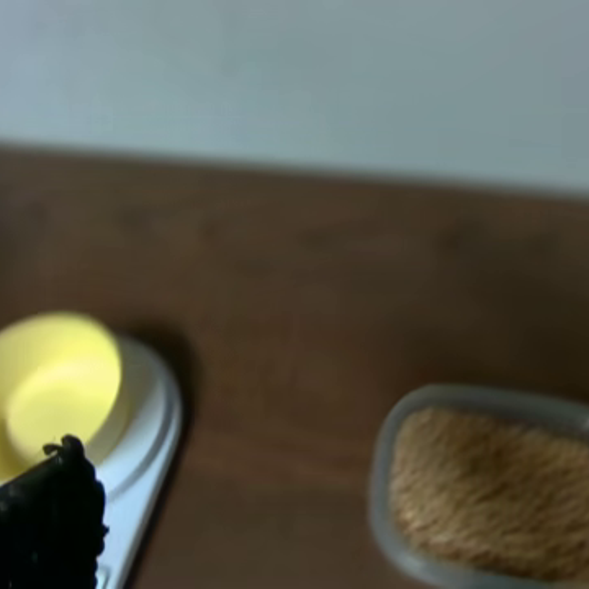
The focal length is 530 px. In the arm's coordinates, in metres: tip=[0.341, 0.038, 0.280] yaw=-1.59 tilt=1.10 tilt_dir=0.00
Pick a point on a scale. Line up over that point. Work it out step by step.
Scale: at (131, 468)
Going straight down, the gripper lands: below the image
Gap right in the image ≈ -0.158 m
Gap up in the image ≈ 0.099 m
Image right, in the arm's axes = (cos(yaw), sin(yaw)) = (cos(-1.59), sin(-1.59)) = (-0.019, -1.000)
Image up, in the arm's axes = (-sin(yaw), cos(yaw)) = (1.000, -0.019)
Move = gap right × image right + gap up × image up = -0.158 × (-0.019, -1.000) + 0.099 × (1.000, -0.019) = (0.102, 0.156) m
New position = tip + move = (0.341, 0.038) + (0.102, 0.156) = (0.443, 0.194) m
Length of the move = √(0.102² + 0.156²) = 0.186 m
Lined up already (within 0.02 m)? 0.186 ≥ 0.02, so no
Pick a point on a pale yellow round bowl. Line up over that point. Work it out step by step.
Pale yellow round bowl: at (33, 386)
Going straight down, the gripper lands: below the image
Gap right in the image ≈ -0.244 m
Gap up in the image ≈ 0.157 m
Image right, in the arm's axes = (cos(yaw), sin(yaw)) = (cos(-1.59), sin(-1.59)) = (-0.019, -1.000)
Image up, in the arm's axes = (-sin(yaw), cos(yaw)) = (1.000, -0.019)
Move = gap right × image right + gap up × image up = -0.244 × (-0.019, -1.000) + 0.157 × (1.000, -0.019) = (0.162, 0.241) m
New position = tip + move = (0.341, 0.038) + (0.162, 0.241) = (0.503, 0.279) m
Length of the move = √(0.162² + 0.241²) = 0.290 m
Lined up already (within 0.02 m)? 0.290 ≥ 0.02, so no
